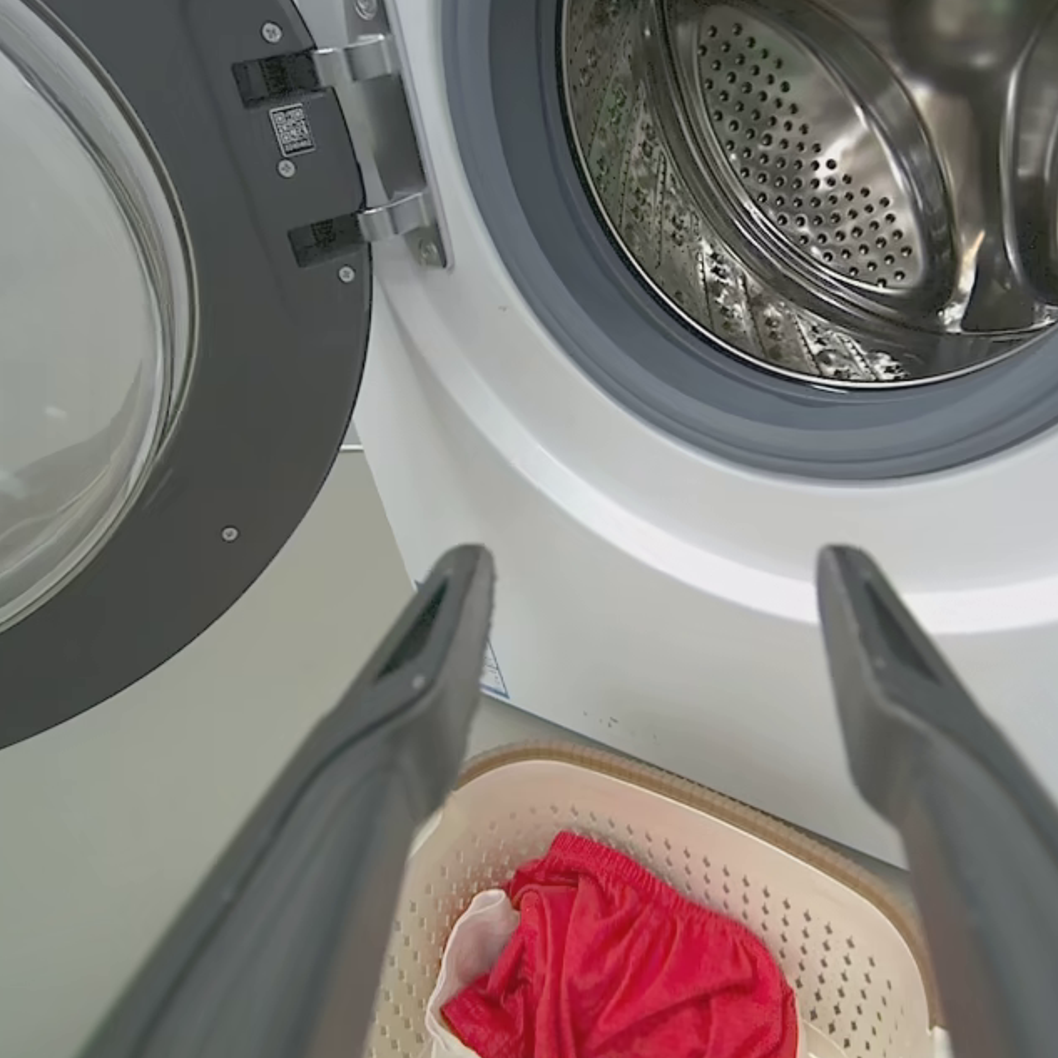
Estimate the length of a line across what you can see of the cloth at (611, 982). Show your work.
Physical span ≈ 19.3 cm
Edge pixels: (440, 982), (786, 982)
Apparent span = 786 − 440 = 346 px
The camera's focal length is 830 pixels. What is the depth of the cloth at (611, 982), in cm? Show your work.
Depth = focal length × physical span / apparent span = 830 × 19.3 / 346 = 46.3 cm
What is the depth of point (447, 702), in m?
0.089
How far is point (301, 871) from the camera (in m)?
0.067
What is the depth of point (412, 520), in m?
0.603
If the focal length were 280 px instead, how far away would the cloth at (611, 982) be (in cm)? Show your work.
Depth = focal length × physical span / apparent span = 280 × 19.3 / 346 = 15.6 cm
